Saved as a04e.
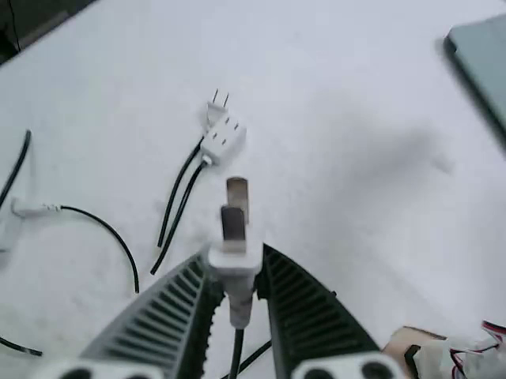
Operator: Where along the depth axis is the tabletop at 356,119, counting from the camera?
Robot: About 15.0 inches.
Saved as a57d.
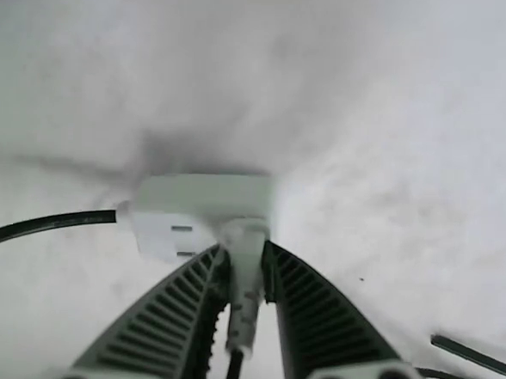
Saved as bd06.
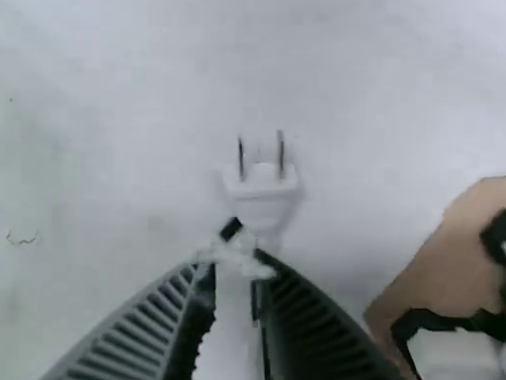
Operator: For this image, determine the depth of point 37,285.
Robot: About 7.0 inches.
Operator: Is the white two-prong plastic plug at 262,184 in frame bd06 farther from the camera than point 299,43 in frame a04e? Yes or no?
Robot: No.
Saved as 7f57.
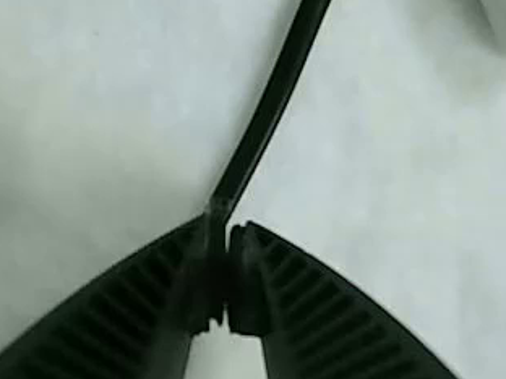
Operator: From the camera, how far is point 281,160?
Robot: About 5.5 inches.
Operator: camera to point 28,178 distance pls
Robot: About 5.4 inches.
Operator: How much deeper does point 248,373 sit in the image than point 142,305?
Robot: About 1.3 inches.
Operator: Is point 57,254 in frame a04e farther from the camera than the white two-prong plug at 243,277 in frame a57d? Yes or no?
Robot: Yes.
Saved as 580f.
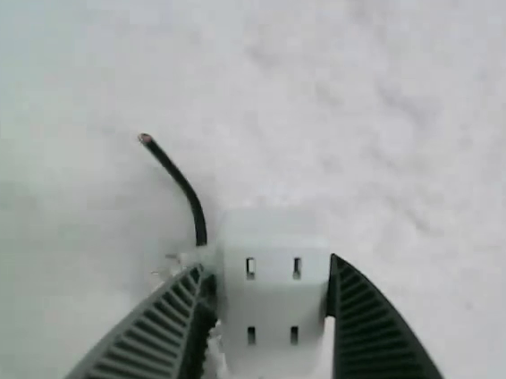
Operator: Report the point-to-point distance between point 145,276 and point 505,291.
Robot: About 6.9 inches.
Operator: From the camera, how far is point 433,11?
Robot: About 5.1 inches.
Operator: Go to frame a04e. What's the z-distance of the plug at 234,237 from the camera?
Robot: About 4.2 inches.
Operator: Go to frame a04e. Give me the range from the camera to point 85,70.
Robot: About 14.7 inches.
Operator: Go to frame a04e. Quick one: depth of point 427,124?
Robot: About 15.2 inches.
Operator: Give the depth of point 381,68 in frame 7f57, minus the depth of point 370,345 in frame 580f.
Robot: 2.0 inches.
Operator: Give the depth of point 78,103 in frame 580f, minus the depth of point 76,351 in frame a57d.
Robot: -2.6 inches.
